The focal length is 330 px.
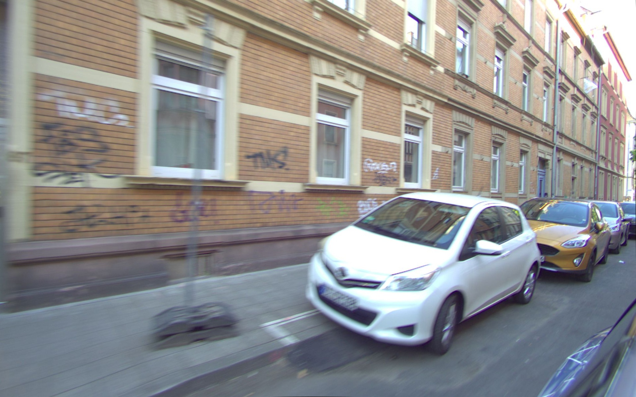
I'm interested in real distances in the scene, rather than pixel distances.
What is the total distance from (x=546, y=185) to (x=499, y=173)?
659 centimetres

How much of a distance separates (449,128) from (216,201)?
790cm

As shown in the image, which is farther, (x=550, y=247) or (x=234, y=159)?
(x=550, y=247)

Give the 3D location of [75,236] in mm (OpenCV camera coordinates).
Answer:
(-2960, 493, 4076)

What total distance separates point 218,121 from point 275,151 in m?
1.11

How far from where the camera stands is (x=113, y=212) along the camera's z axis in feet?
14.3

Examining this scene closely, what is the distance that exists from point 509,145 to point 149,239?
13.7 metres

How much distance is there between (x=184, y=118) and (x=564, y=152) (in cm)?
2107

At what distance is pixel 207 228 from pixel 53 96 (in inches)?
99.2

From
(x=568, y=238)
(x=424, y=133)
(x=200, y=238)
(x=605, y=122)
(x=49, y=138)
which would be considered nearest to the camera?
(x=49, y=138)

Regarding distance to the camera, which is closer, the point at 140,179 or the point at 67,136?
the point at 67,136

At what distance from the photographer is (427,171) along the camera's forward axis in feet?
31.1

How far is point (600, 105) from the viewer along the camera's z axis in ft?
82.6

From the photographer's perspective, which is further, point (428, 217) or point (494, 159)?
point (494, 159)

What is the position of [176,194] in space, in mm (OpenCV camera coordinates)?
(-2042, -6, 4893)

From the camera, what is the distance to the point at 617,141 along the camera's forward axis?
3150 centimetres

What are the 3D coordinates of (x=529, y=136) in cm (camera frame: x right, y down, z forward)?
(976, -255, 1487)

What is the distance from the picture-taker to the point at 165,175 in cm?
464

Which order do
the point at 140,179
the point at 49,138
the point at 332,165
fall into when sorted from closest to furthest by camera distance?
1. the point at 49,138
2. the point at 140,179
3. the point at 332,165

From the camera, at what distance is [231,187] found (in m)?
5.43

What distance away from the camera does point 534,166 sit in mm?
15509

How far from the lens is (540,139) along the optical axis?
15918 millimetres

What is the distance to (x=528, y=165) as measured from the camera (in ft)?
50.3
